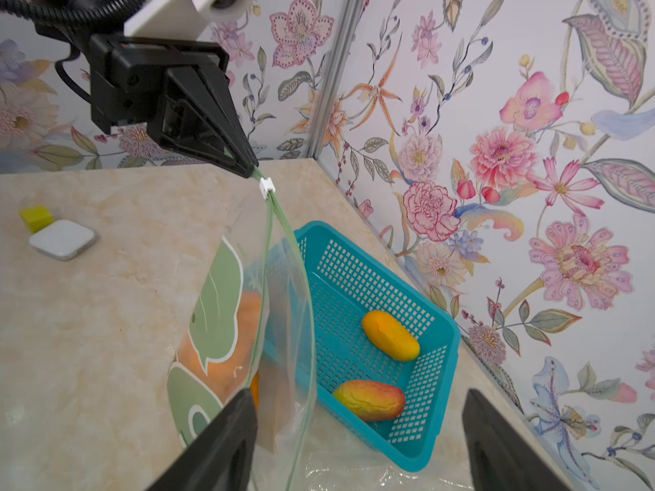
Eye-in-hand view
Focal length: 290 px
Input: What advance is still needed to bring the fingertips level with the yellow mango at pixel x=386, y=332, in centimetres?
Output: 34.7 cm
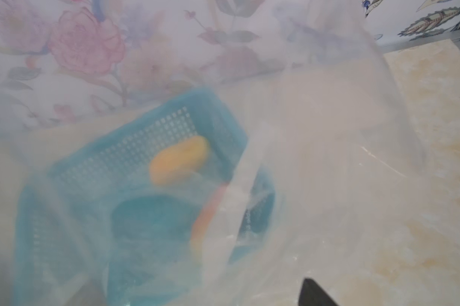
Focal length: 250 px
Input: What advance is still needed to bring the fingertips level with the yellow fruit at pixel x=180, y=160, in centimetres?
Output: 33.7 cm
